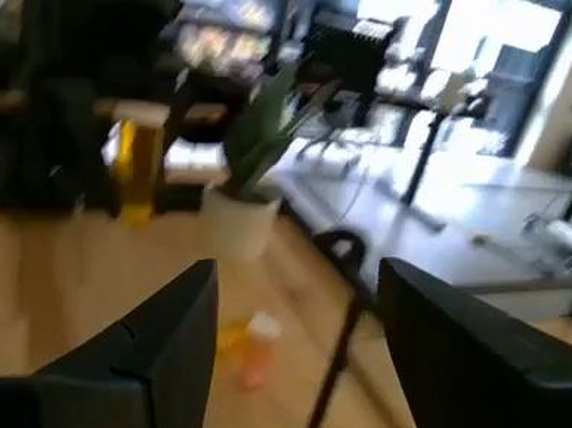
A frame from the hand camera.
Query: In terms of depth, which comes first from the camera: point column 424, row 158 or point column 147, row 319?
Result: point column 147, row 319
Query: depth of point column 212, row 397
[m] Leave out the unit.
Result: 0.40
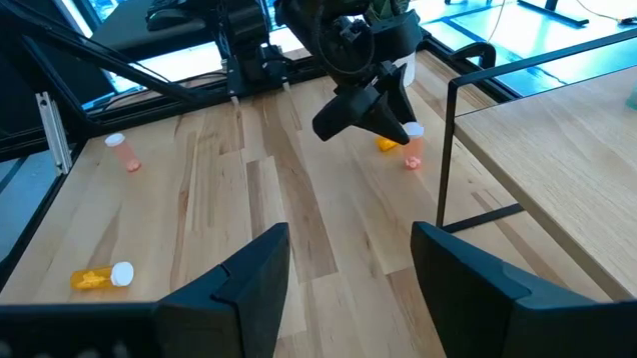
Query: In terms of depth, which comes first from the camera: point column 151, row 129 or point column 320, row 29?
Result: point column 320, row 29
Query: depth of point column 231, row 120
[m] Leave out the unit.
Result: 0.61
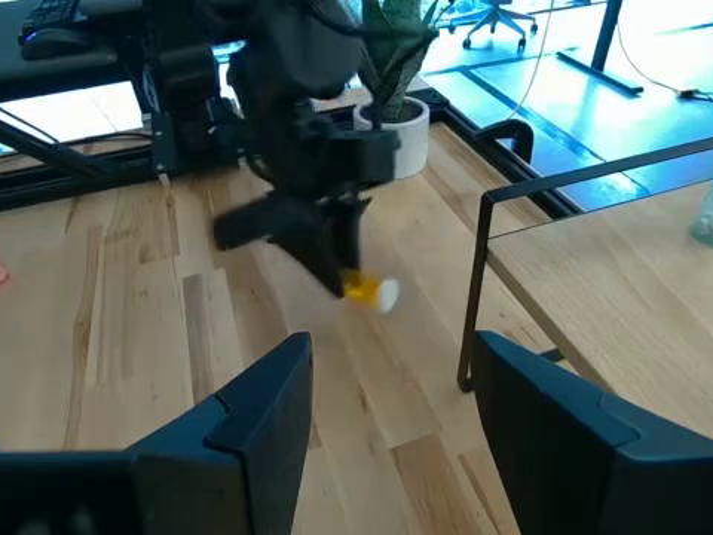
Query: In terms of depth, which comes first from the camera: point column 432, row 504 or point column 104, row 107?
Result: point column 432, row 504
Query: depth of point column 245, row 412
[m] Leave out the unit.
Result: 0.07
